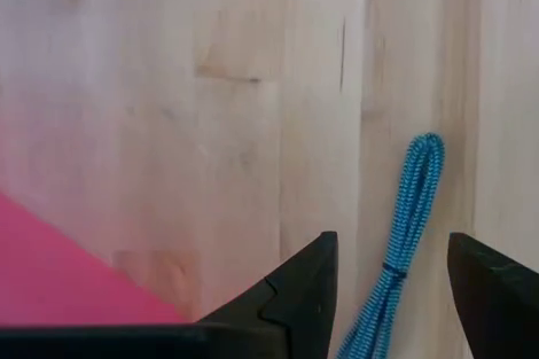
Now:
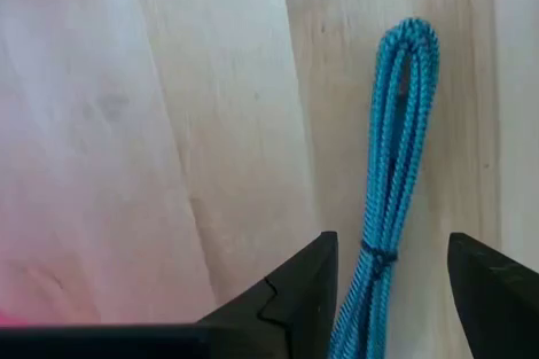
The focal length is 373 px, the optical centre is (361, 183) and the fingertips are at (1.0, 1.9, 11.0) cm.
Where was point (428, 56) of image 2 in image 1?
[439, 157]
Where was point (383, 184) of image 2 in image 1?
[404, 227]
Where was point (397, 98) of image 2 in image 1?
[418, 176]
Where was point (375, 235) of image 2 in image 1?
[394, 259]
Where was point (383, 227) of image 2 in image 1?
[400, 254]
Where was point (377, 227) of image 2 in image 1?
[396, 254]
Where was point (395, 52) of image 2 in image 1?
[420, 152]
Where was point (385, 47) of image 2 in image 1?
[415, 148]
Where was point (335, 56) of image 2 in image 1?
[384, 147]
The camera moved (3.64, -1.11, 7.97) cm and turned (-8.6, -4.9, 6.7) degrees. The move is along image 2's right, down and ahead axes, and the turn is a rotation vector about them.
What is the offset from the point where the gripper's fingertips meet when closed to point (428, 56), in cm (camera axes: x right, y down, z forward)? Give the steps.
Match in image 1: (439, 157)
Lens distortion: small
Corrected for the turn = (439, 157) rotated by (8.6, 4.9, -6.7) degrees = (468, 87)
Parallax in x = 468 − 428 = 40 px
Pixels from centre = 468 − 361 = 107 px
Depth = (focal length × move right − pixels from centre × move ahead) ÷ parallax = (373 × 3.64 − 107 × 7.97) ÷ 40 = (1357.72 − 852.79) ÷ 40 = 504.93 ÷ 40 = 12.6 cm
Right of the camera = (x − centre x) × depth ÷ focal length = (428 − 361) × 12.6 ÷ 373 = 2.3 cm
Down from the camera = (y − centre y) × depth ÷ focal length = (56 − 183) × 12.6 ÷ 373 = -4.3 cm
From the fingertips = (right, down, depth) − fingertips = (2.3, -4.3, 12.6) − (1.0, 1.9, 11.0) = (1.3, -6.2, 1.6) cm
Between the fingers? no
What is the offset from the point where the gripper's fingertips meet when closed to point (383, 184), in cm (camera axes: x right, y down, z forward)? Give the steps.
Match in image 1: (404, 227)
Lens distortion: small
Corrected for the turn = (404, 227) rotated by (8.6, 4.9, -6.7) degrees = (438, 164)
Parallax in x = 438 − 383 = 55 px
Pixels from centre = 438 − 361 = 77 px
Depth = (focal length × move right − pixels from centre × move ahead) ÷ parallax = (373 × 3.64 − 77 × 7.97) ÷ 55 = (1357.72 − 613.69) ÷ 55 = 744.03 ÷ 55 = 13.5 cm
Right of the camera = (x − centre x) × depth ÷ focal length = (383 − 361) × 13.5 ÷ 373 = 0.8 cm
Down from the camera = (y − centre y) × depth ÷ focal length = (184 − 183) × 13.5 ÷ 373 = 0.0 cm
From the fingertips = (right, down, depth) − fingertips = (0.8, 0.0, 13.5) − (1.0, 1.9, 11.0) = (-0.2, -1.9, 2.5) cm
Between the fingers? no
